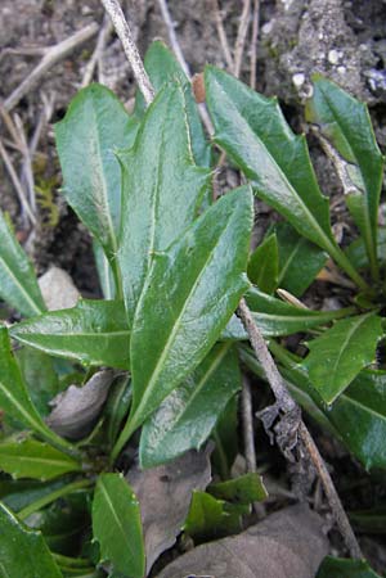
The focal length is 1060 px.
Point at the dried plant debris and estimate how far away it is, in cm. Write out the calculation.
Location: (167, 497)
Edges: (147, 570), (192, 450)
Size in the image = √((192 - 147)² + (570 - 450)²) = 128 px
Real size ≈ 3.4 cm
Distance from the camera = focal length × real size / size in the image = 1060 × 3.4 / 128 = 28.2 cm
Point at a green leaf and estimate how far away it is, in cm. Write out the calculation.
Location: (188, 303)
Edges: (116, 452), (245, 188)
Size in the image = √((245 - 116)² + (452 - 188)²) = 294 px
Real size ≈ 7.1 cm
Distance from the camera = focal length × real size / size in the image = 1060 × 7.1 / 294 = 25.6 cm
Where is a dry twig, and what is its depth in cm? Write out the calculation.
Location: (300, 430)
Edges: (241, 302), (359, 556)
Size in the image = √((359 - 241)² + (556 - 302)²) = 280 px
Real size ≈ 7.0 cm
Distance from the camera = focal length × real size / size in the image = 1060 × 7.0 / 280 = 26.5 cm
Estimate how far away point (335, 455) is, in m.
0.301
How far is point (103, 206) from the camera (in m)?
0.308
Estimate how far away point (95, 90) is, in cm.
30.4
